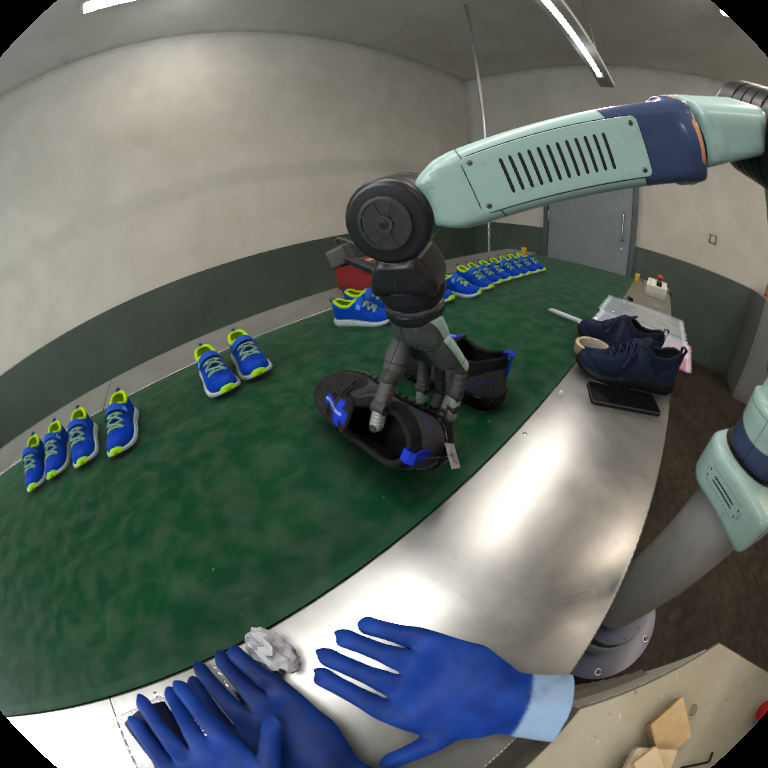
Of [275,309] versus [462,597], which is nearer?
[462,597]

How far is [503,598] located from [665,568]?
1.748 ft

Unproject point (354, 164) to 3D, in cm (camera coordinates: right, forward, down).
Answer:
(-24.6, 207.0, -183.0)

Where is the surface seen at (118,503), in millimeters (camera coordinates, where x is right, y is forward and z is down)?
(-451, 348, 203)

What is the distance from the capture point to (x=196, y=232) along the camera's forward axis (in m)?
1.565

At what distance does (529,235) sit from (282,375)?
129.67 inches

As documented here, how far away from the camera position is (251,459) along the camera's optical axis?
0.439 meters

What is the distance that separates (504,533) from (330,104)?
9.268 feet

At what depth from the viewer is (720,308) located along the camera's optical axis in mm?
1466

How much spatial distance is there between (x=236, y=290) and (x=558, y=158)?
2.193 m

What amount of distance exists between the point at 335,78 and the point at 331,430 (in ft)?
9.195

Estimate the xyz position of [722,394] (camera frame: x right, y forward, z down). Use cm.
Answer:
(285.5, 140.5, 8.9)

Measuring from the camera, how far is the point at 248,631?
8.58 inches

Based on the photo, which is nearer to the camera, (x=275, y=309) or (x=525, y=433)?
(x=525, y=433)

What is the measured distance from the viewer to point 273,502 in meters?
0.368

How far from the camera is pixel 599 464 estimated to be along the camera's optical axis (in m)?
0.355

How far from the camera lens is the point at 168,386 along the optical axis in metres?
0.671

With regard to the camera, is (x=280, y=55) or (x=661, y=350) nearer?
(x=661, y=350)

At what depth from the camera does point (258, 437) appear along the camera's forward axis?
1.585 feet

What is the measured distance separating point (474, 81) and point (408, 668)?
173.28 inches

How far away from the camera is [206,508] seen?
1.169 feet

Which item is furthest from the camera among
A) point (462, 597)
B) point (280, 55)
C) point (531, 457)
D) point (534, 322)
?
point (280, 55)

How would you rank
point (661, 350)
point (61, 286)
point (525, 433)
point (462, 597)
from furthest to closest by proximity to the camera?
point (61, 286) > point (661, 350) > point (525, 433) > point (462, 597)
